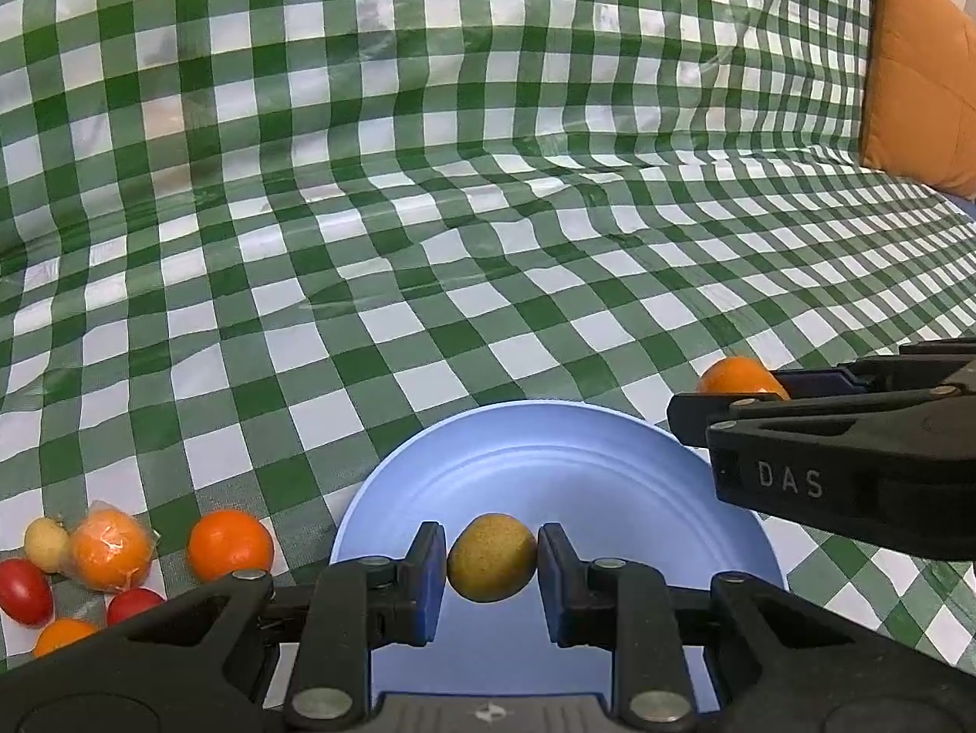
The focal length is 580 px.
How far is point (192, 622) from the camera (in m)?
0.077
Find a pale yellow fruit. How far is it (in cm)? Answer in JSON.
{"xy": [491, 563], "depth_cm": 13.7}
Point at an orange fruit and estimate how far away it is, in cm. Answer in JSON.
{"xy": [229, 538], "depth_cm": 21.7}
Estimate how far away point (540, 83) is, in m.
0.504
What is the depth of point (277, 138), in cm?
41.6
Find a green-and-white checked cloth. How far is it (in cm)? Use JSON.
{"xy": [263, 179], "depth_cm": 43.4}
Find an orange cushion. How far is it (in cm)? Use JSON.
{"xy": [932, 61], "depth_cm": 67.3}
